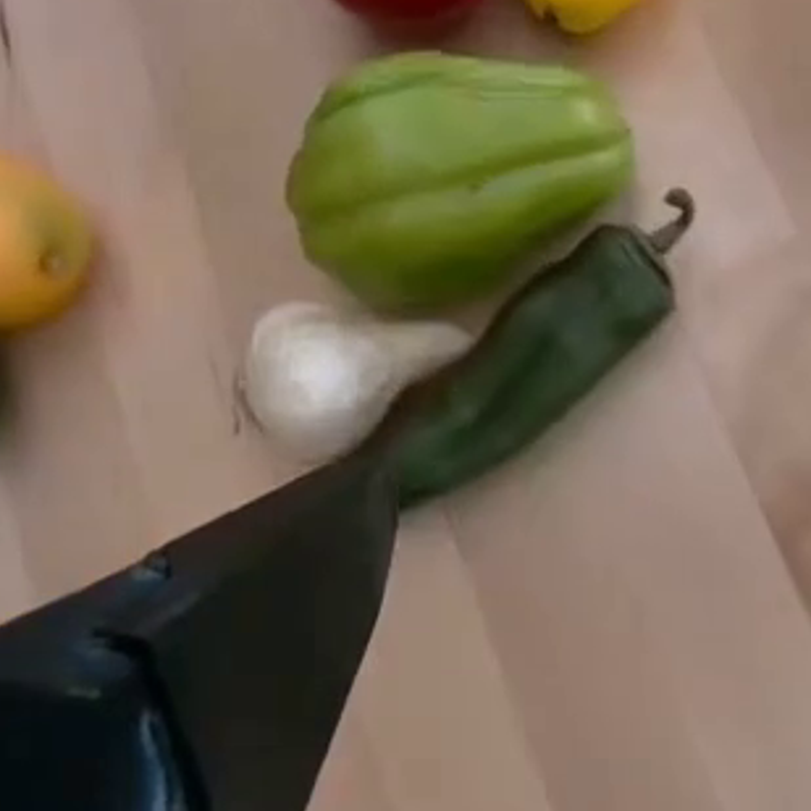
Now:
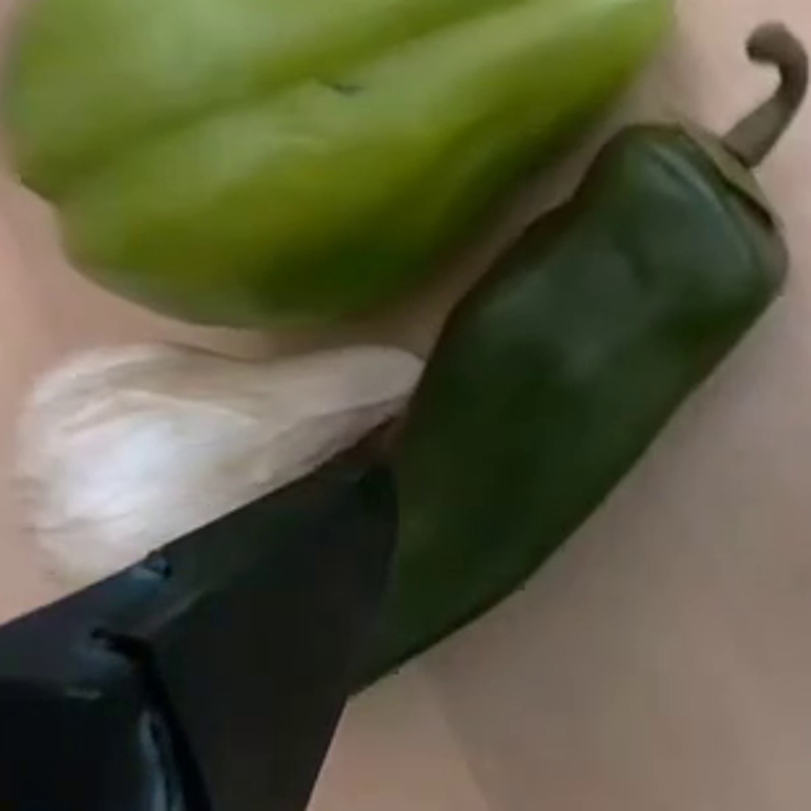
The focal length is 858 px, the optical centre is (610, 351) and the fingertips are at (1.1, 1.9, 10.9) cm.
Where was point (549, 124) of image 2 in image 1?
[561, 217]
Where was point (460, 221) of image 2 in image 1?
[509, 260]
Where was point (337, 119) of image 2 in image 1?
[467, 202]
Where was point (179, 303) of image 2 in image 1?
[361, 282]
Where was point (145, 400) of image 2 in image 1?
[330, 332]
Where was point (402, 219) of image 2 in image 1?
[485, 254]
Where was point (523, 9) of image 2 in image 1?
[563, 161]
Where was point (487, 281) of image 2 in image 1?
[523, 293]
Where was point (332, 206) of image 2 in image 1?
[456, 243]
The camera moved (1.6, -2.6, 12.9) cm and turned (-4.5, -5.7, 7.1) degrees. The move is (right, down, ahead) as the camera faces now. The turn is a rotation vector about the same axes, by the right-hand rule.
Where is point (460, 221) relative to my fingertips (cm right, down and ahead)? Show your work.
Match in image 1: (509, 260)
Lens distortion: small
Without the rotation = (509, 260) rotated by (4.5, 5.7, -7.1) degrees = (579, 200)
Disparity in x = 579 − 460 = 119 px
Pixels from centre = 579 − 610 = -31 px
Depth = (focal length × move right − pixels from centre × move ahead) ÷ disparity = (858 × 1.6 − (-31) × 12.9) ÷ 119 = (1372.8 − (-399.9)) ÷ 119 = 1772.7 ÷ 119 = 14.9 cm
Right of the camera = (x − centre x) × depth ÷ focal length = (460 − 610) × 14.9 ÷ 858 = -2.6 cm
Down from the camera = (y − centre y) × depth ÷ focal length = (221 − 351) × 14.9 ÷ 858 = -2.3 cm
From the fingertips = (right, down, depth) − fingertips = (-2.6, -2.3, 14.9) − (1.1, 1.9, 10.9) = (-3.7, -4.2, 4.0) cm
Between the fingers? no
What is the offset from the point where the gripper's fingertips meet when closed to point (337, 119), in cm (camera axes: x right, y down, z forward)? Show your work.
Match in image 1: (467, 202)
Lens distortion: small
Without the rotation = (467, 202) rotated by (4.5, 5.7, -7.1) degrees = (530, 148)
Disparity in x = 530 − 337 = 193 px
Pixels from centre = 530 − 610 = -80 px
Depth = (focal length × move right − pixels from centre × move ahead) ÷ disparity = (858 × 1.6 − (-80) × 12.9) ÷ 193 = (1372.8 − (-1032)) ÷ 193 = 2404.8 ÷ 193 = 12.5 cm
Right of the camera = (x − centre x) × depth ÷ focal length = (337 − 610) × 12.5 ÷ 858 = -4.0 cm
Down from the camera = (y − centre y) × depth ÷ focal length = (119 − 351) × 12.5 ÷ 858 = -3.4 cm
From the fingertips = (right, down, depth) − fingertips = (-4.0, -3.4, 12.5) − (1.1, 1.9, 10.9) = (-5.1, -5.3, 1.6) cm
Between the fingers? no
